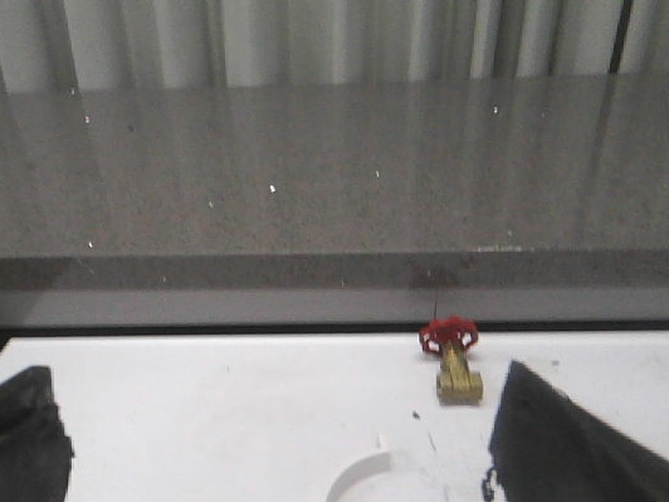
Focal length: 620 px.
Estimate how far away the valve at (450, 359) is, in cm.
53.0
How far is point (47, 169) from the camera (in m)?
0.78
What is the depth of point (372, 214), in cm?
61.8
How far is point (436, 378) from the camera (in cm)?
52.7
